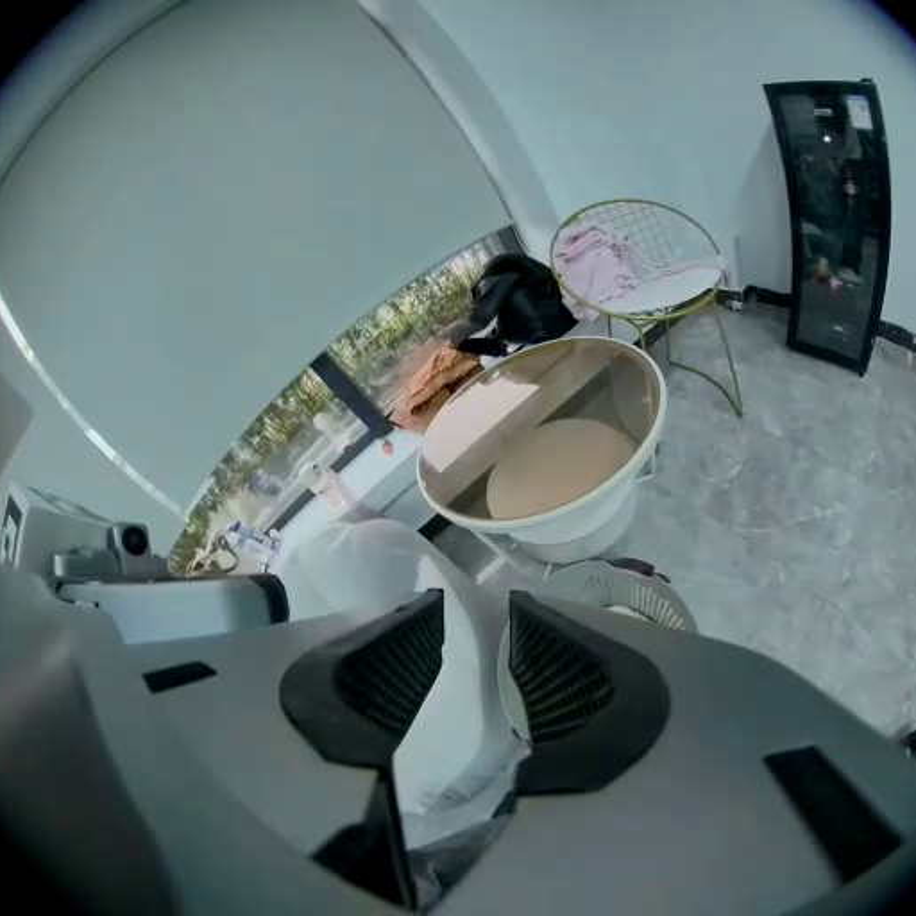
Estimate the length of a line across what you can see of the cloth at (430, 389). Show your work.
Actual span ≈ 35.2 cm
Opposite edges: (398, 424), (464, 354)
Apparent span = √((464 - 398)² + (424 - 354)²) = 96 px
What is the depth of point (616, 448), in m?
0.72
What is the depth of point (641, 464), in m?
0.37
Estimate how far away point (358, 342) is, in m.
1.04
